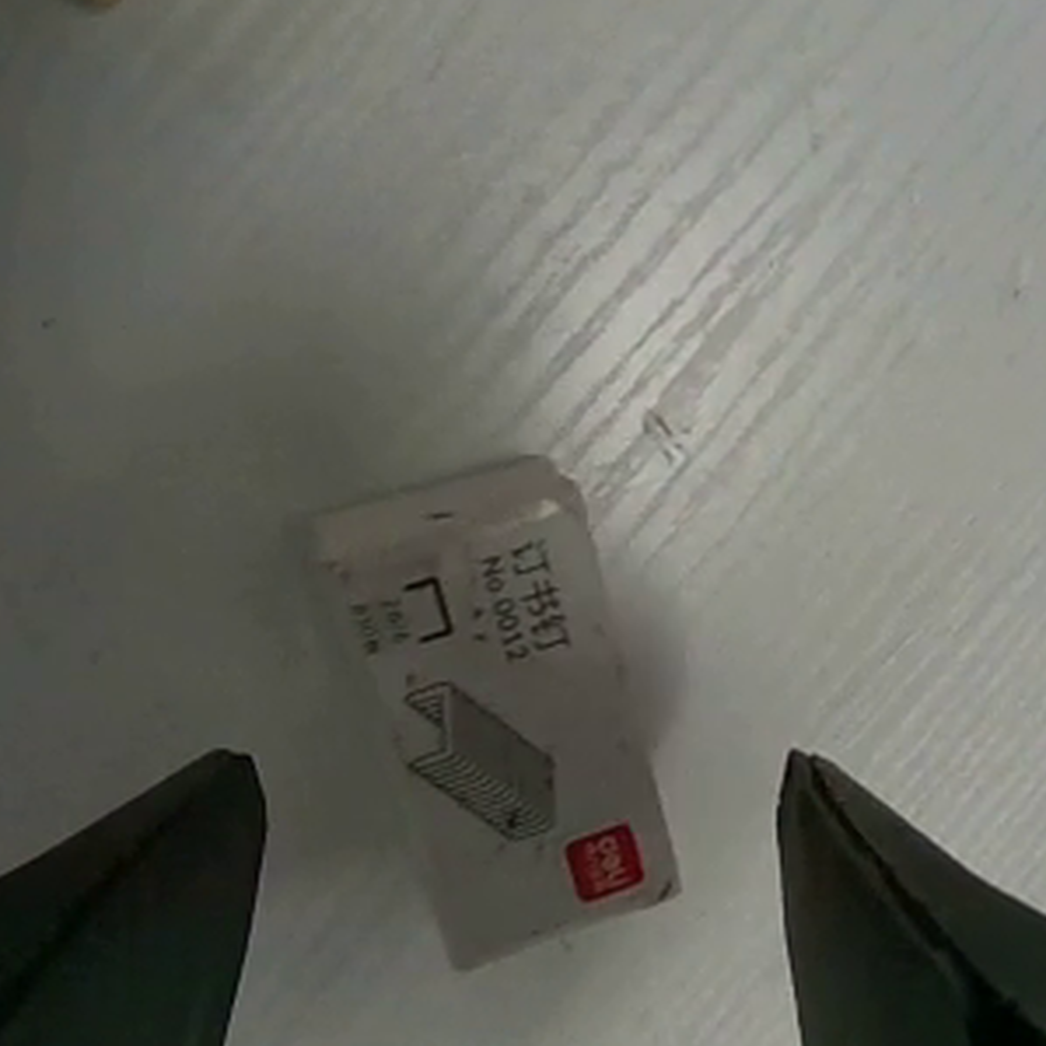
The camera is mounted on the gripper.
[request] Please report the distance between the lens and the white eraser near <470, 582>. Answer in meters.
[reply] Roughly 0.15 meters.
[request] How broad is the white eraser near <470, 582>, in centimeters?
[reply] Roughly 3 centimeters.
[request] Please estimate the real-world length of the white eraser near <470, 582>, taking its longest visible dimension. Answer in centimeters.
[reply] Roughly 6 centimeters.
